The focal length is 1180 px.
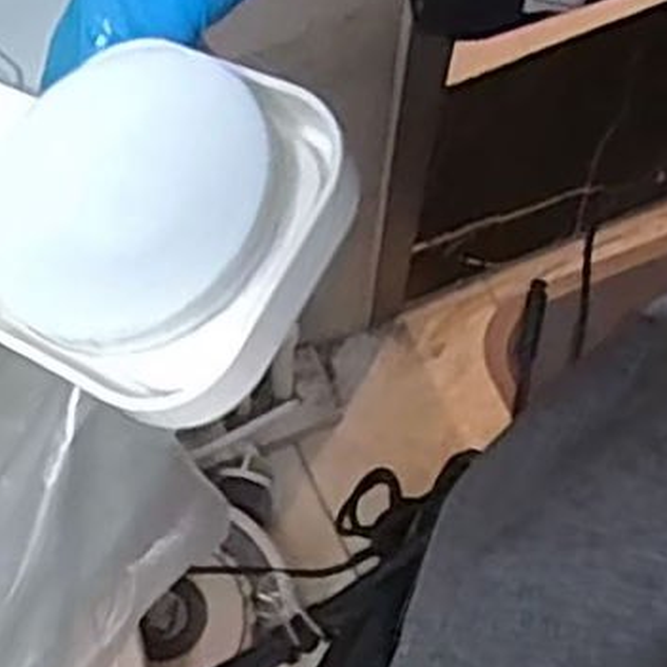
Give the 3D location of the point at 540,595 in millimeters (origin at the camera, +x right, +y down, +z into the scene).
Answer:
(54, 69, 308)

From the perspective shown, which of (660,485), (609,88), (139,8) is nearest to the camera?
(139,8)

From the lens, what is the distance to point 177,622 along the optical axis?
1.113m

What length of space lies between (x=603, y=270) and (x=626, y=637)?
124.2 centimetres

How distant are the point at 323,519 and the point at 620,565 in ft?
3.593

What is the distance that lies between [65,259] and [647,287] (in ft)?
4.469

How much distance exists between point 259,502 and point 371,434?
0.190 m

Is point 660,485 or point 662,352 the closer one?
point 660,485

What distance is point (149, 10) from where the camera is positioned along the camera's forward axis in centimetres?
23.6

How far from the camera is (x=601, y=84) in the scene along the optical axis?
157.4 centimetres

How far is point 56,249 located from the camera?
205 mm

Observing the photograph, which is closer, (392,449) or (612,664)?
(612,664)

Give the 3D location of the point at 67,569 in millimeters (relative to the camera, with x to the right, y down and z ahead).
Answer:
(-68, 60, 295)

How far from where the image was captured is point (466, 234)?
144.9cm

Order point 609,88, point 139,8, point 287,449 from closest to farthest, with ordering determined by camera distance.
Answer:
point 139,8, point 287,449, point 609,88

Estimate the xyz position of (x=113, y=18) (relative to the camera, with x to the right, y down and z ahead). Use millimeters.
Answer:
(-44, -62, 234)

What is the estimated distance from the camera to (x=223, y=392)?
0.200m

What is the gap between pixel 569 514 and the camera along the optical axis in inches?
12.07

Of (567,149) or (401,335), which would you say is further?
(567,149)

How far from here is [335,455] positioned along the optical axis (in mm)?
1387

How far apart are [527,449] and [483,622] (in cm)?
5.7

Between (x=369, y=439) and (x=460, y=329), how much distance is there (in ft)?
0.584

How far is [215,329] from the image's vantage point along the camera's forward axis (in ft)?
0.668
